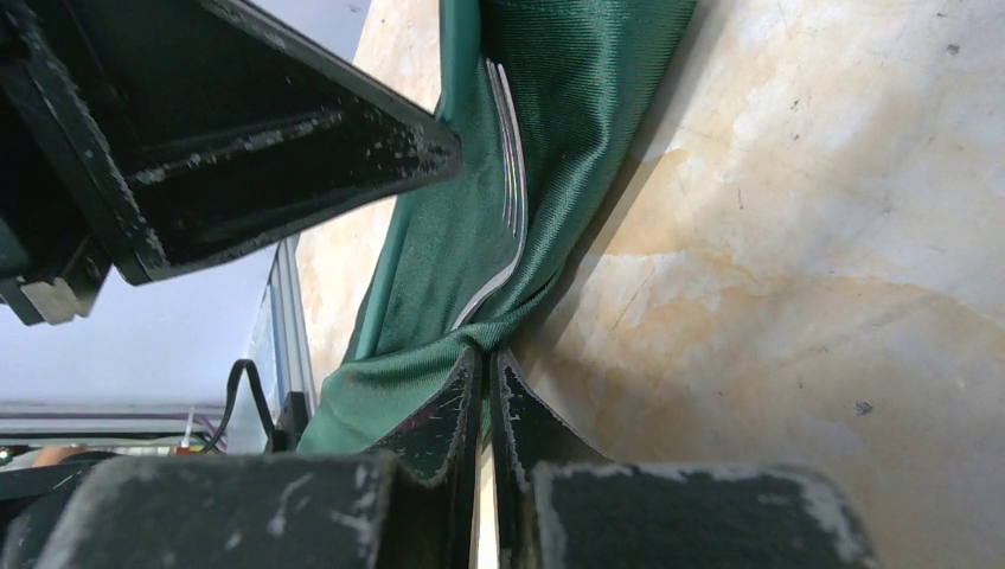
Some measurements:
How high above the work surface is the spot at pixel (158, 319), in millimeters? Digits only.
95
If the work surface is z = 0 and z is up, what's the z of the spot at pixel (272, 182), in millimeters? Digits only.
76
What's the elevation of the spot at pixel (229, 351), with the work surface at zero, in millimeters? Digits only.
21
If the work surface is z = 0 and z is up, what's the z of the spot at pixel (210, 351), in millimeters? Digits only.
41
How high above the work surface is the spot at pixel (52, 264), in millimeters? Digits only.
113
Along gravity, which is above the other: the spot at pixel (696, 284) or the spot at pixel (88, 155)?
spot at pixel (88, 155)
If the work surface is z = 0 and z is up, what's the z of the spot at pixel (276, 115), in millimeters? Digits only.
78
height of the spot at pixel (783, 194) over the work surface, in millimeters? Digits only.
0
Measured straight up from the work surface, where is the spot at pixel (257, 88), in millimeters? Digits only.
84
